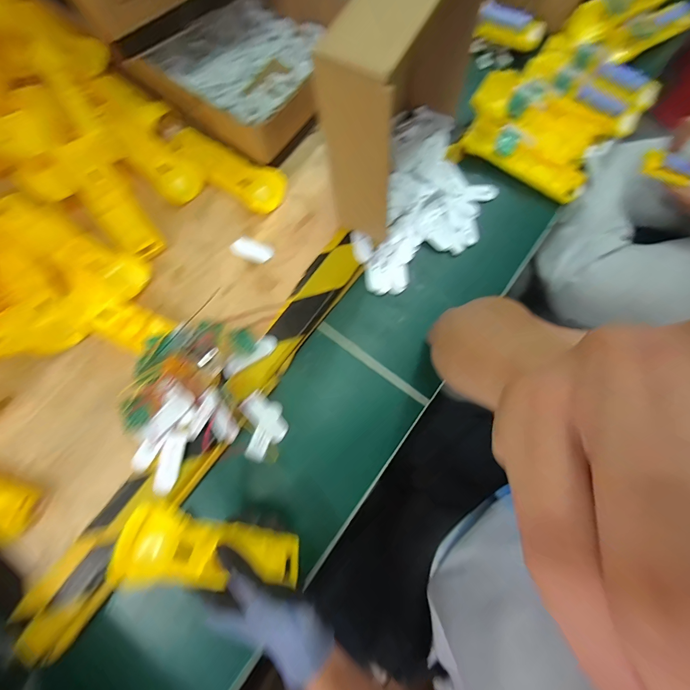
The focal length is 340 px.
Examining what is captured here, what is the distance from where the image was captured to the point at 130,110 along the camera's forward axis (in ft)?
1.383

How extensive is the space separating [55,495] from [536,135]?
70.6 cm

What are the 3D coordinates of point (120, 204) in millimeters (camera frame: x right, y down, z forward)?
(-267, -166, 400)

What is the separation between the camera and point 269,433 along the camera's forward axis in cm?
37.3

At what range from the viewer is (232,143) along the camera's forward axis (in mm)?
417

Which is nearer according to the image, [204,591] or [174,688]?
[204,591]

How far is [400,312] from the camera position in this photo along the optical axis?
1.353 feet

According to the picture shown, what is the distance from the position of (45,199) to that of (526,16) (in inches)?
25.47

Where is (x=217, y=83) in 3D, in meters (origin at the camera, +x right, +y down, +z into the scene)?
(-0.168, -0.345, 0.444)

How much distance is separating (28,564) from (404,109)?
2.165ft

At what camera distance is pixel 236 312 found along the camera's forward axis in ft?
1.289

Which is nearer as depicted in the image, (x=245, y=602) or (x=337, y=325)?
(x=245, y=602)

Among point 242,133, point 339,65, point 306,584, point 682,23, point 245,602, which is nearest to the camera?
point 339,65

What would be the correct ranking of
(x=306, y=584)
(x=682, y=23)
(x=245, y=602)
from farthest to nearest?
(x=682, y=23)
(x=306, y=584)
(x=245, y=602)

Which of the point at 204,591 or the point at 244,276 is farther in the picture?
the point at 244,276

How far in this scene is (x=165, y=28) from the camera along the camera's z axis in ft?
1.295

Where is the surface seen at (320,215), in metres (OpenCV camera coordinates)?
(-0.030, -0.157, 0.409)

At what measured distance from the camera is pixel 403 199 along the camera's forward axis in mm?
407

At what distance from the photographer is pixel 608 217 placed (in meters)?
0.587

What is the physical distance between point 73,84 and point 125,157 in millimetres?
101

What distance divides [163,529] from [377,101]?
14.48 inches

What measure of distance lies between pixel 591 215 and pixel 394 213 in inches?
16.22

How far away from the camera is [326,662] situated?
310mm
